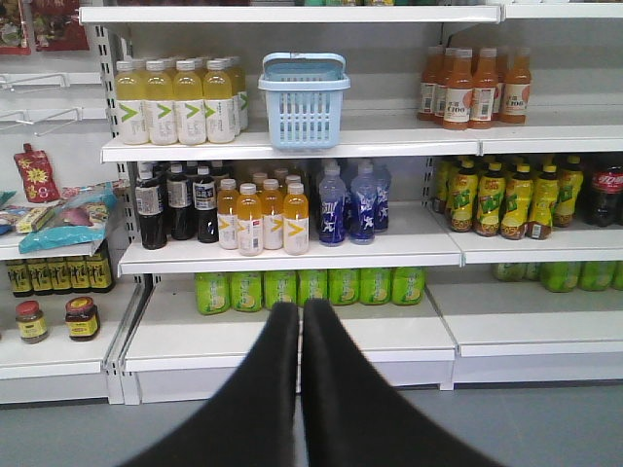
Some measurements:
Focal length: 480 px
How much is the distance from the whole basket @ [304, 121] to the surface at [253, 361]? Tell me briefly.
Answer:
About 0.99 m, straight-line.
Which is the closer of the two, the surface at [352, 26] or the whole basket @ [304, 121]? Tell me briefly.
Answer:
The whole basket @ [304, 121], by the look of it.
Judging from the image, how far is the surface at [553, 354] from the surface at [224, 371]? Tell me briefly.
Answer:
Estimated: 0.90 m.
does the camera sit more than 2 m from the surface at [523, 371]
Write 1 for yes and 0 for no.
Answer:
0
